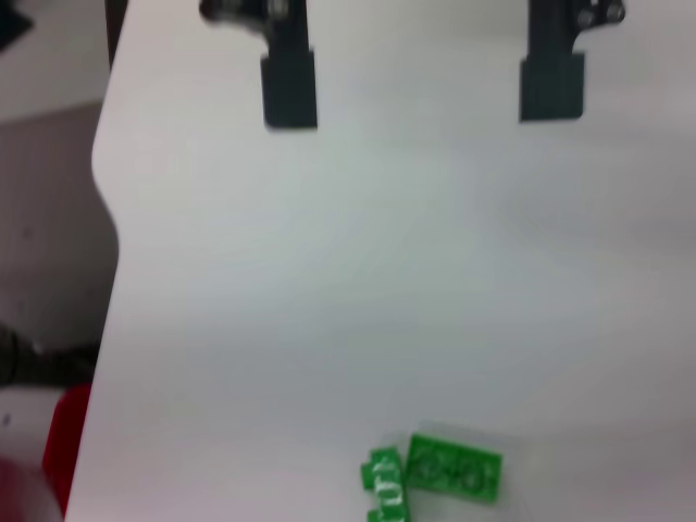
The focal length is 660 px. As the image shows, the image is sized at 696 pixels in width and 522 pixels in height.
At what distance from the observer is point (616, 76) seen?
0.318 meters

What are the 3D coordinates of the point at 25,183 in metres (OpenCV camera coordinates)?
(-0.333, -0.083, 0.674)

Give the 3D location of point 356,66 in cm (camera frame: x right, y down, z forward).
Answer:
(0.1, -10.1, 33.7)

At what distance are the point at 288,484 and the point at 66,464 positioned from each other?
0.562m

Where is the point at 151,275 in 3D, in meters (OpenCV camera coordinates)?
(-0.090, 0.005, 0.294)

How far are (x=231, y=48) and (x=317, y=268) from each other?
0.142 metres

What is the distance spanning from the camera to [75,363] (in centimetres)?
102.0

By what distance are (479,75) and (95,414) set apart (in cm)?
23.4

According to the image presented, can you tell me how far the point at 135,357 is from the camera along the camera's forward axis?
0.277 meters

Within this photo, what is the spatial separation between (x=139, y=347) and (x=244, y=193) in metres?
0.084

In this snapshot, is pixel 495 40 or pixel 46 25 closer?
pixel 495 40

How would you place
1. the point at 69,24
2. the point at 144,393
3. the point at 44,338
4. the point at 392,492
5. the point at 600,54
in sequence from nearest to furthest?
the point at 392,492, the point at 144,393, the point at 600,54, the point at 69,24, the point at 44,338

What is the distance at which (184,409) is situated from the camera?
26.5 cm

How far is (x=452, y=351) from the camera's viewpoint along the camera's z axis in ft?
0.866

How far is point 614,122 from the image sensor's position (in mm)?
306

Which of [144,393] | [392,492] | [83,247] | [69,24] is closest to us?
[392,492]

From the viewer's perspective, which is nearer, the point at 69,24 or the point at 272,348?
the point at 272,348

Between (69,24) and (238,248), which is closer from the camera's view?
(238,248)

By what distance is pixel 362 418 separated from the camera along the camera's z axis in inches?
10.08

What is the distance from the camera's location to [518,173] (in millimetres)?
299

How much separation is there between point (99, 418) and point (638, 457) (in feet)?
0.677

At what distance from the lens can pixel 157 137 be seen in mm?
329

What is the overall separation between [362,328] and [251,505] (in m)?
0.079
